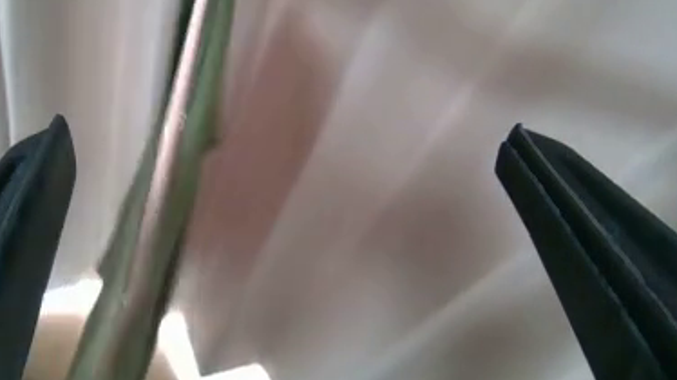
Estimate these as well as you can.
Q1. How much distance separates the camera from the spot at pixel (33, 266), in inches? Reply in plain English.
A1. 4.5 inches from the camera.

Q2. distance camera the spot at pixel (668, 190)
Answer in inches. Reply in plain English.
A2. 21.4 inches from the camera.

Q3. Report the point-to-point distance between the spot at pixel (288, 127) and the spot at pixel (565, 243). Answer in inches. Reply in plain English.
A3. It comes to 17.7 inches.

